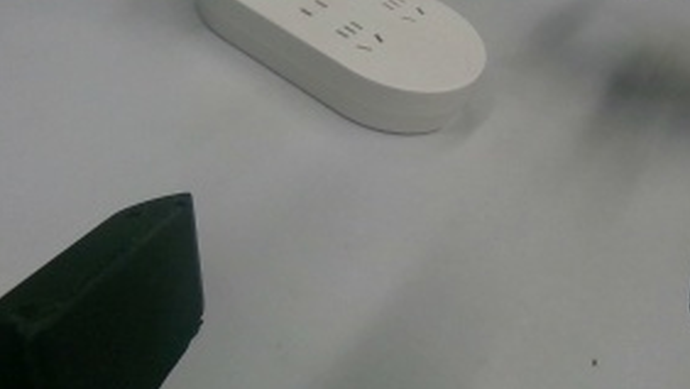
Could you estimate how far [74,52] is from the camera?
0.907 ft

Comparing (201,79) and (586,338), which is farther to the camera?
(201,79)

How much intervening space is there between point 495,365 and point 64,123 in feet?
0.697

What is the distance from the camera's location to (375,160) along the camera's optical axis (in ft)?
0.870

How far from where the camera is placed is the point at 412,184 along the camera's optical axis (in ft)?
0.851

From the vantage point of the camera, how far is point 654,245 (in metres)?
0.260

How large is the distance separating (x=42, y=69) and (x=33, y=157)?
2.24 inches

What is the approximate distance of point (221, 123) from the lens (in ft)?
0.861

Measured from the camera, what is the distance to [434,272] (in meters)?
0.229

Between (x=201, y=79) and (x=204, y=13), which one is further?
(x=204, y=13)

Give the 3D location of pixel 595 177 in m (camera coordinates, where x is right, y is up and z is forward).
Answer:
(0.141, 0.010, 0.286)

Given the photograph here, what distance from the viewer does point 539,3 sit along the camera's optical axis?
15.87 inches

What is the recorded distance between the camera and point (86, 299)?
66 millimetres

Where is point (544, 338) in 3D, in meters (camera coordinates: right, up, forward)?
(0.084, -0.061, 0.217)

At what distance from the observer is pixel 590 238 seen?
25.7 cm

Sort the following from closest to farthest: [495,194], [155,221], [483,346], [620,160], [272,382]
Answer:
[155,221] < [272,382] < [483,346] < [495,194] < [620,160]

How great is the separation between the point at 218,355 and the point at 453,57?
18.7 cm

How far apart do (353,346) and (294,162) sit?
9.3 cm

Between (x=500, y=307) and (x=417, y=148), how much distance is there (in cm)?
9.3

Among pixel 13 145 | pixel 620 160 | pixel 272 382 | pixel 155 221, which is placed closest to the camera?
pixel 155 221

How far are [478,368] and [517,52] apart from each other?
0.232 meters

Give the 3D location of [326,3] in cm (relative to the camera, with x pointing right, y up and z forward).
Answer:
(-1.0, 10.4, 28.9)
